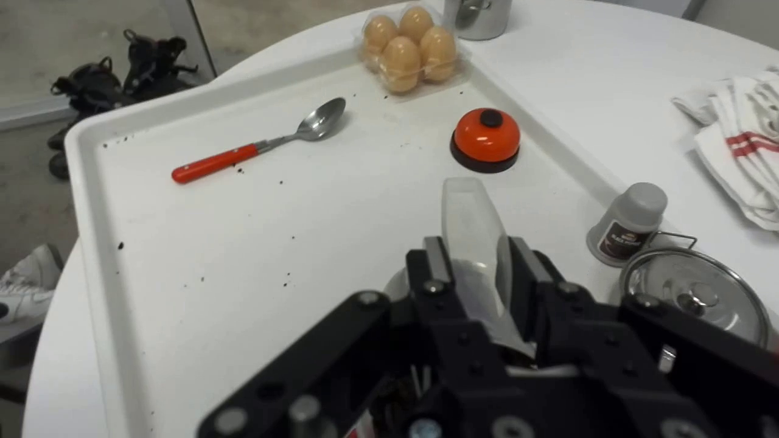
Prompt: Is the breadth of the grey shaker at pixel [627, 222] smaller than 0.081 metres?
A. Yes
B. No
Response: A.

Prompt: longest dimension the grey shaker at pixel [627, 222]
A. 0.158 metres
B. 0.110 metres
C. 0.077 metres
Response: C.

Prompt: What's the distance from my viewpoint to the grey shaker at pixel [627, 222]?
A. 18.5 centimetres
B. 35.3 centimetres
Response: B.

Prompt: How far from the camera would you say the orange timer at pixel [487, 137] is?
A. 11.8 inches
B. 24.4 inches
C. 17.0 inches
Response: C.

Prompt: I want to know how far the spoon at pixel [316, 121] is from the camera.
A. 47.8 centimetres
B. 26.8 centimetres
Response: A.

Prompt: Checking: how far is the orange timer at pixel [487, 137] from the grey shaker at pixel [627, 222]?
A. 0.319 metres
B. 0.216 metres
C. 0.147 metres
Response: C.

